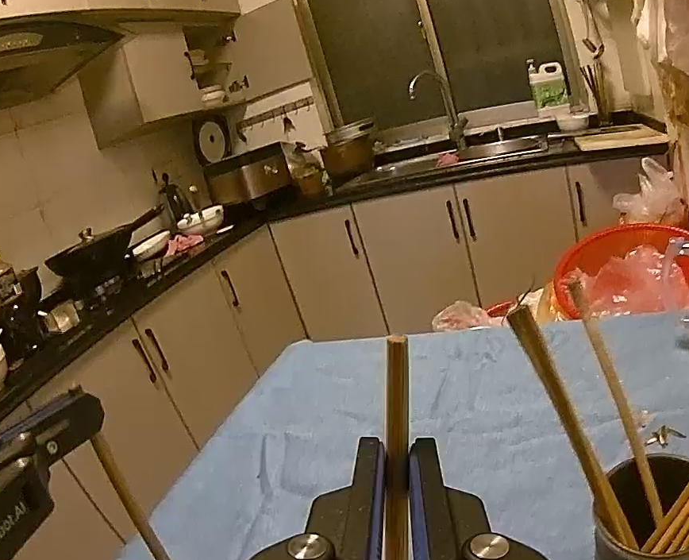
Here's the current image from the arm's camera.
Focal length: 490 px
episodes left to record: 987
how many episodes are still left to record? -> 987 episodes
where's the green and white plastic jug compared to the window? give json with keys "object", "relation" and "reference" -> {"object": "green and white plastic jug", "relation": "in front of", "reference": "window"}
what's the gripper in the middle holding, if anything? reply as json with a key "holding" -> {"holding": "a wooden chopstick"}
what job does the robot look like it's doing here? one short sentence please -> it seems to be sorting chopsticks, likely putting them into a cup.
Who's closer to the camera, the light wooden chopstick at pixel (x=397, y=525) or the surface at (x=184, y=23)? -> light wooden chopstick at pixel (x=397, y=525)
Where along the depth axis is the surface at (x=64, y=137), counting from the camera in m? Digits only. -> 1.61
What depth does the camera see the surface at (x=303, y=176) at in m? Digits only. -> 1.83
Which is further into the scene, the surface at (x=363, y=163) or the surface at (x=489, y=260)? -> surface at (x=363, y=163)
